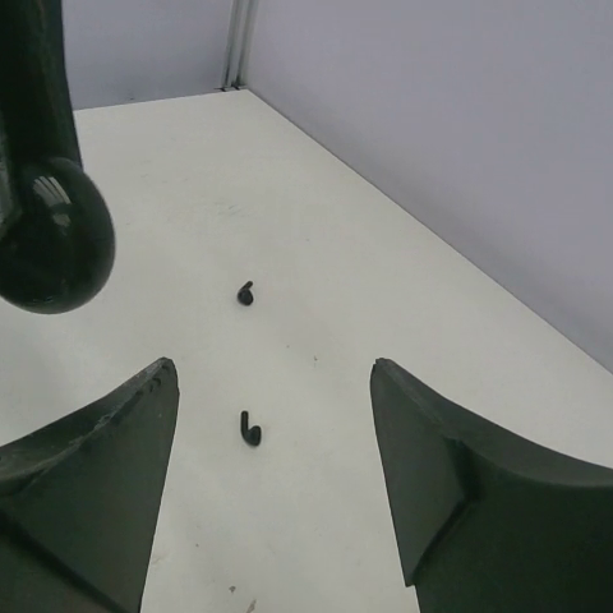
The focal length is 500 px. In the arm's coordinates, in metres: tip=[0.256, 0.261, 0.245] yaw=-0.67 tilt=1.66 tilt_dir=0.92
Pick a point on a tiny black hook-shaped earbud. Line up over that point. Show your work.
Tiny black hook-shaped earbud: pixel (250, 434)
Spot straight below the gripper: (198, 590)
Error right in the picture ≈ 0.028 m
Error up in the picture ≈ 0.110 m
Picture right, in the arm's axes = (cos(yaw), sin(yaw)) = (cos(-0.67), sin(-0.67)) = (0.784, -0.621)
Picture up, in the arm's axes = (-sin(yaw), cos(yaw)) = (0.621, 0.784)
Move = error right * picture right + error up * picture up = 0.028 * (0.784, -0.621) + 0.110 * (0.621, 0.784) = (0.090, 0.069) m
Target = tip + move = (0.256, 0.261) + (0.090, 0.069) = (0.346, 0.330) m
Length of the move = sqrt(0.090^2 + 0.069^2) = 0.113 m
Lined up to begin with (within 0.02 m)? 0.113 >= 0.02, so no
